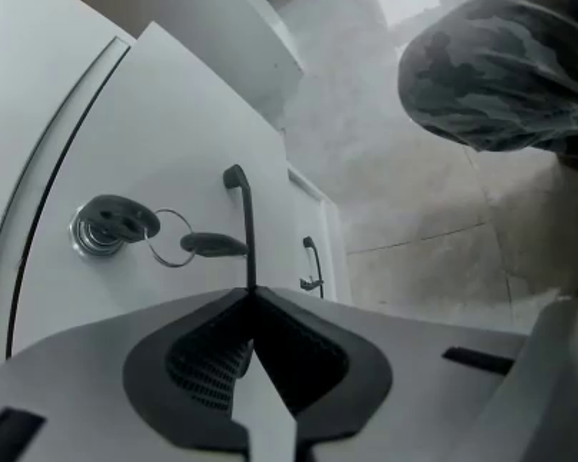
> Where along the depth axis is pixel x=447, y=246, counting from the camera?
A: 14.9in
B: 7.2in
A
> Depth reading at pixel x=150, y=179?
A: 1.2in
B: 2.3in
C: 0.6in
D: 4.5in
D
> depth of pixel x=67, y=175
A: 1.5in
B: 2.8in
B
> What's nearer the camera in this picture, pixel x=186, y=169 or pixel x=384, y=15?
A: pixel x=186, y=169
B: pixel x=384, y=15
A
